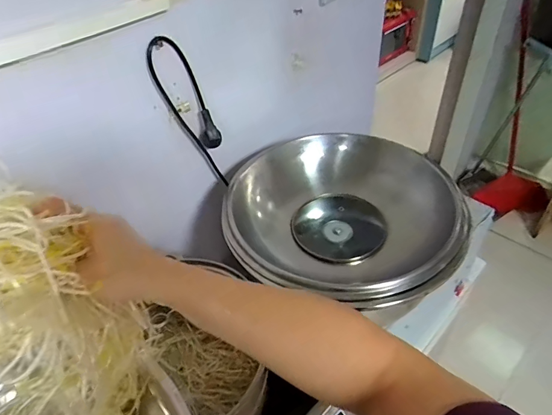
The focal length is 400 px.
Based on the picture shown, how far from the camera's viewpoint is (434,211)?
24.85 inches

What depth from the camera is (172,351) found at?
640 mm

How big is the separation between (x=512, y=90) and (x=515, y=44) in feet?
0.669

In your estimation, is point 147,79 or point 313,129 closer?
point 147,79

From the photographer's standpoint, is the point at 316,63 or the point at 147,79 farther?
the point at 316,63

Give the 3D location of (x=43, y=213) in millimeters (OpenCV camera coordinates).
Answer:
(-185, 5, 322)

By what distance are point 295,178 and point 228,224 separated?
155mm

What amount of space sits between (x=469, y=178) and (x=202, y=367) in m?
1.865

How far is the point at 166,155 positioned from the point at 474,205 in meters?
0.650

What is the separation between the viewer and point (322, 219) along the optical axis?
748 mm

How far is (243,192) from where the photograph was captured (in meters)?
0.667

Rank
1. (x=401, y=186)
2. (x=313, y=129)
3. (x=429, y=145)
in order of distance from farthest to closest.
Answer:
(x=429, y=145) → (x=313, y=129) → (x=401, y=186)

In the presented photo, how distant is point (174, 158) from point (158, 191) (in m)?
0.069

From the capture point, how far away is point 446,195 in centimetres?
63.0

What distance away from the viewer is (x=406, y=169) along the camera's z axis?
0.668 metres

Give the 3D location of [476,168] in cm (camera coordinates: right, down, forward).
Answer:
(101.0, -19.5, 203.1)

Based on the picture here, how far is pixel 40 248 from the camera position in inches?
10.86

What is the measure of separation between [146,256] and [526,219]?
1.882 m

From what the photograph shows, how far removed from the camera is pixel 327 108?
4.061ft

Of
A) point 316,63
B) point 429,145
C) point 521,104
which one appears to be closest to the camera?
point 316,63

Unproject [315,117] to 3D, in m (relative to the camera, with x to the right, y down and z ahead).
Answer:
(0.126, -0.288, 1.291)

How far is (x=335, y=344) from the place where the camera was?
33.8 cm

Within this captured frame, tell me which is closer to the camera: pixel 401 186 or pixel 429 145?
pixel 401 186
